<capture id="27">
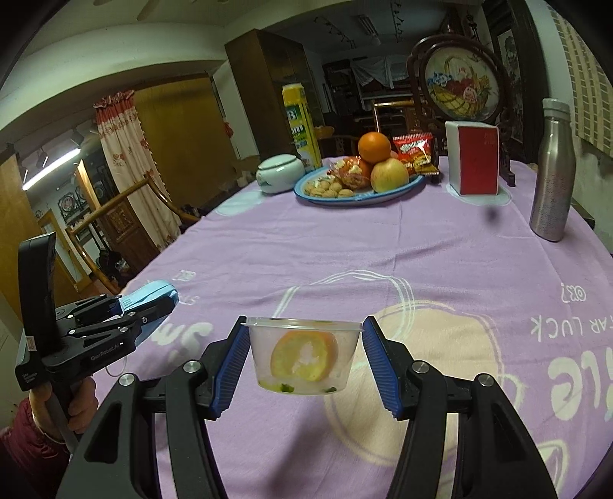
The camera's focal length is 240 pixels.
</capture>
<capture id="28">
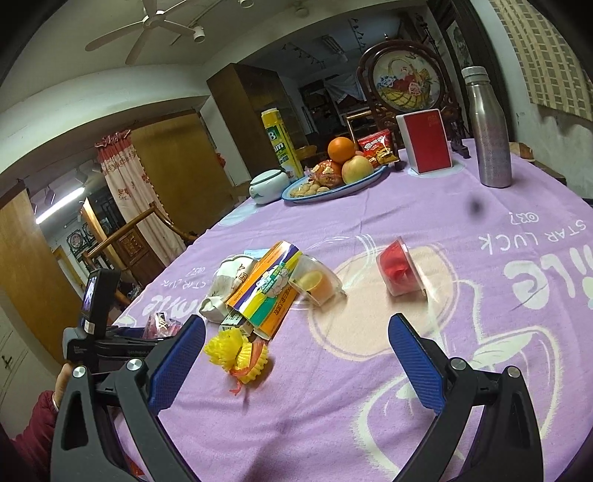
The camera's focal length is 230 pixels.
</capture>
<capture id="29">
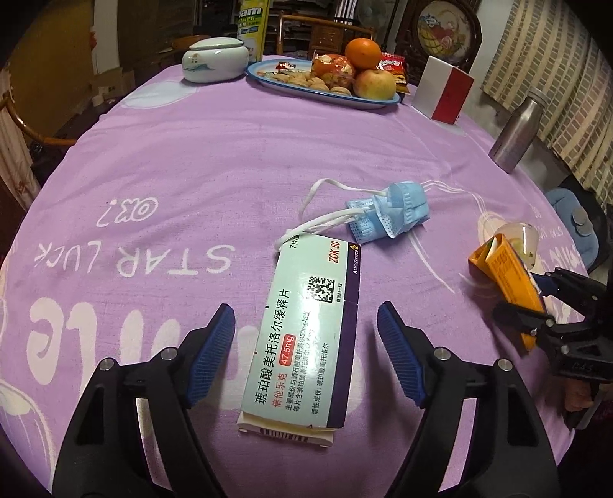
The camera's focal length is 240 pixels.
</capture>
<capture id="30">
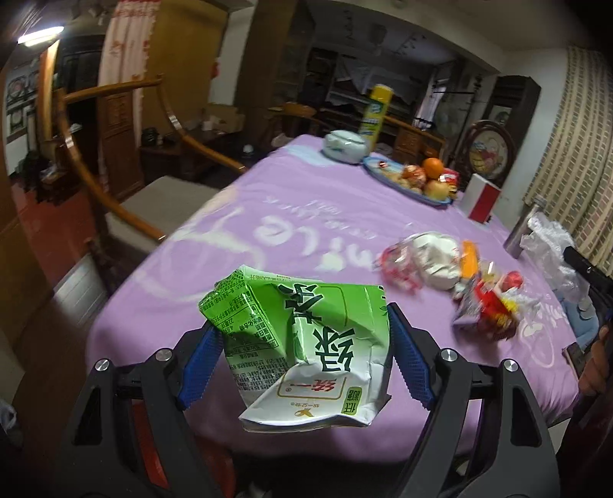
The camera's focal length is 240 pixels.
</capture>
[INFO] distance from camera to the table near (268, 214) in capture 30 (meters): 0.355
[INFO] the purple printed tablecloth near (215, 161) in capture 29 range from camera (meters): 0.198
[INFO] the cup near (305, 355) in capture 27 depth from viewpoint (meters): 0.097
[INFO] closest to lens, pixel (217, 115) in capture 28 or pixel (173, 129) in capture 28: pixel (173, 129) in capture 28
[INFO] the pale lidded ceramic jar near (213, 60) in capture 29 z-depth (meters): 0.305
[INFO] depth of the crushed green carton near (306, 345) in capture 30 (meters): 0.087
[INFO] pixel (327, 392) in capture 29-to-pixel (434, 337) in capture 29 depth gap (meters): 0.036
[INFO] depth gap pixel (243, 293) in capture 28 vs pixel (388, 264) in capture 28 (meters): 0.048
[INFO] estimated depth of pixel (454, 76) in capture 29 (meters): 0.321
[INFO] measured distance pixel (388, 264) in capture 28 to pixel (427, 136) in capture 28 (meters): 0.392
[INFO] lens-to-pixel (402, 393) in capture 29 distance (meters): 0.109
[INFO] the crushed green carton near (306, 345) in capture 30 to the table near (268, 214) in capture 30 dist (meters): 0.287
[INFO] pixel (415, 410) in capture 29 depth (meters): 0.103
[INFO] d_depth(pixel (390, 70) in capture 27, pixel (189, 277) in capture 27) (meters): 2.971
